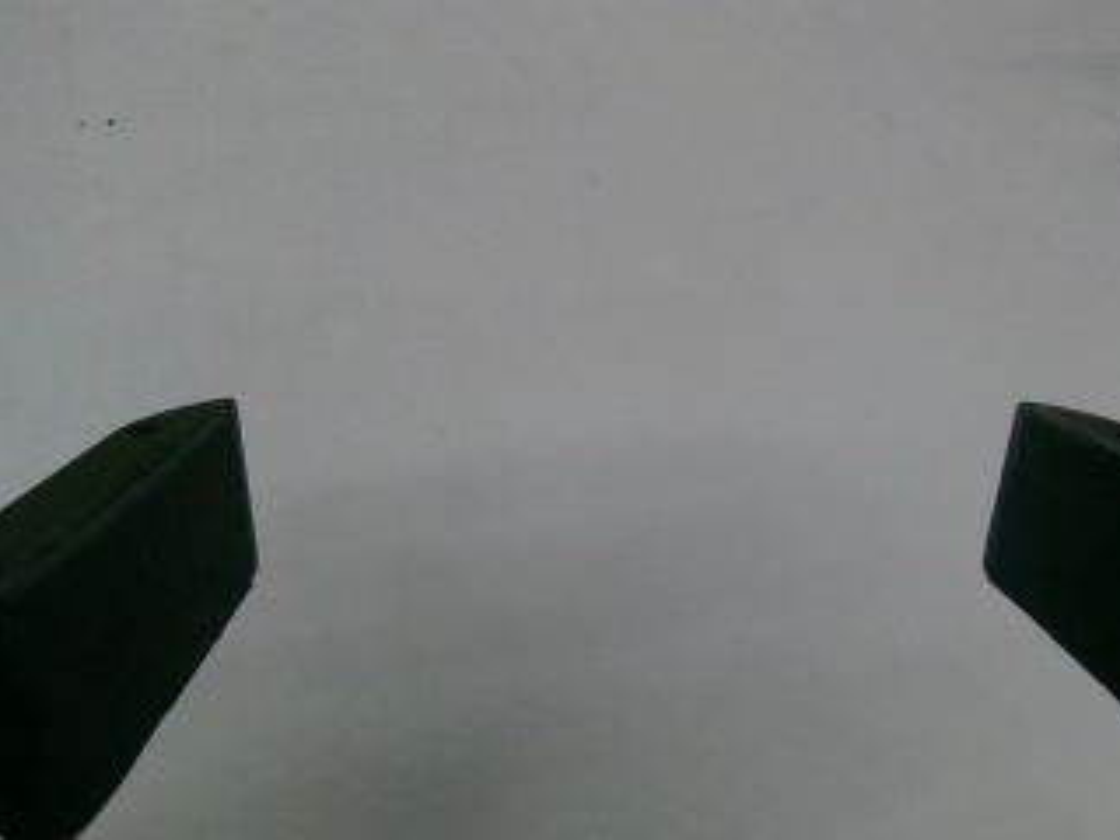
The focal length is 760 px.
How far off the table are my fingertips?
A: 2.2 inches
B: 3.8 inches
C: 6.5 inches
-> A
